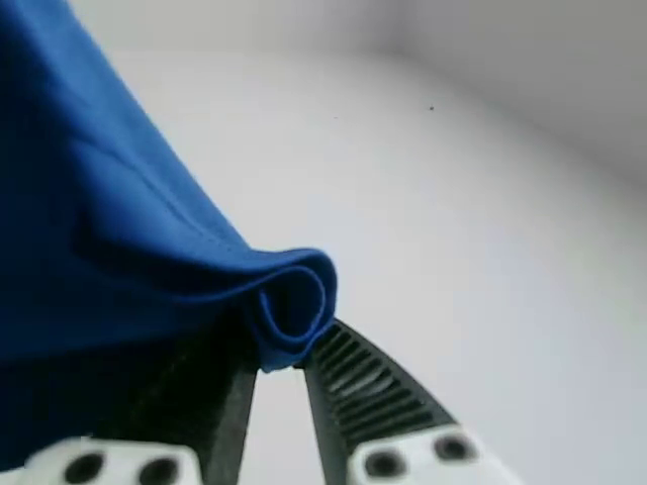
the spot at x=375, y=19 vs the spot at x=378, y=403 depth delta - 38.1 inches
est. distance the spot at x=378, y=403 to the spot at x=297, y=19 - 41.1 inches
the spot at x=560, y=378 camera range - 14.4 inches
